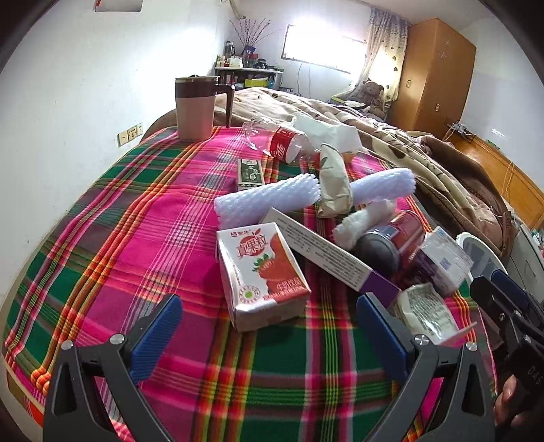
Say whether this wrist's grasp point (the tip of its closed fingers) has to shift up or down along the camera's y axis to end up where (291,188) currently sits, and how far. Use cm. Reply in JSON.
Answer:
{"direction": "up", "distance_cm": 8.0}

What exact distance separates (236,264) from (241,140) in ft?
1.048

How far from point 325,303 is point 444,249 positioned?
11.4 cm

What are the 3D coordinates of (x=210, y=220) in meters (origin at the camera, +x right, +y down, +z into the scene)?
(-0.061, -0.015, 0.214)

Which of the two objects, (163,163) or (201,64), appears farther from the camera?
(201,64)

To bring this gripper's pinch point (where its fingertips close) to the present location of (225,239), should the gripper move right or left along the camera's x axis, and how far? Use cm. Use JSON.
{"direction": "left", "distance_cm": 3.2}

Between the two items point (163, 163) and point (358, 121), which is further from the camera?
point (358, 121)

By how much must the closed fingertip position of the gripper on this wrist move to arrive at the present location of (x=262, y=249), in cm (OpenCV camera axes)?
(-0.4, -2.4, 2.1)

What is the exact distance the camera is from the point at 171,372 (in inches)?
4.13

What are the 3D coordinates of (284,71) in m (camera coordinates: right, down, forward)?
(0.185, -2.005, 2.004)

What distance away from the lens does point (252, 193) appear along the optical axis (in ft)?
0.617

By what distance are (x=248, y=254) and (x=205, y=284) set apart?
4.7 cm

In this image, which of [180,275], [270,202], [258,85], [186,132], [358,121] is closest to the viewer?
[180,275]

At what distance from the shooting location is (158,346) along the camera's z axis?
76mm

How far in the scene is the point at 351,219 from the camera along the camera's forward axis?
196 millimetres

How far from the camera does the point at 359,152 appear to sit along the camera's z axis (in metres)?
0.444

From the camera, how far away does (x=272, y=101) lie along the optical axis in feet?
3.446

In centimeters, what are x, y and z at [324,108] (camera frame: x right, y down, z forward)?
(32.7, -74.8, 105.1)

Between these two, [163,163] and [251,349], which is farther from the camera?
[163,163]

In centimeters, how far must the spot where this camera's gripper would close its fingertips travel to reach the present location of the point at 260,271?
1.5

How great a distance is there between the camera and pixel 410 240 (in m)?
0.170

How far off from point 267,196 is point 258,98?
1065mm

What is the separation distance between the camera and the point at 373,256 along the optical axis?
17.8 cm

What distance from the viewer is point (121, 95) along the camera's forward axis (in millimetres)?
821

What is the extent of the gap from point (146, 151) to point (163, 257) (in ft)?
0.828

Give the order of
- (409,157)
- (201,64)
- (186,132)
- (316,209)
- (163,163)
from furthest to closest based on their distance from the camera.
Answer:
(201,64) > (409,157) > (186,132) > (163,163) > (316,209)

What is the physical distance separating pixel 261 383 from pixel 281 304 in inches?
2.18
